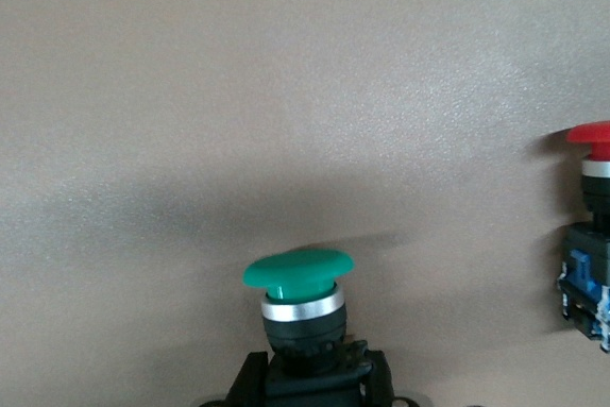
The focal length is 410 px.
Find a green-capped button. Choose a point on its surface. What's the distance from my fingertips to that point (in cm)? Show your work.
Where the fingertips would meet: pixel (315, 373), depth ≈ 16.4 cm
Green-capped button: pixel (295, 275), depth ≈ 13.4 cm
Ahead = object depth - fingertip depth = 13.4 - 16.4 = -3.0 cm
Right of the fingertips ≈ -0.4 cm
Down from the fingertips ≈ -4.3 cm
Distance = sqrt(ahead^2 + right^2 + down^2) = sqrt((-3.0)^2 + (-0.4)^2 + (-4.3)^2) = 5.3 cm
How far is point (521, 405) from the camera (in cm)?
17.1
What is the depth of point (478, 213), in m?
0.158
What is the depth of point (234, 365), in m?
0.170
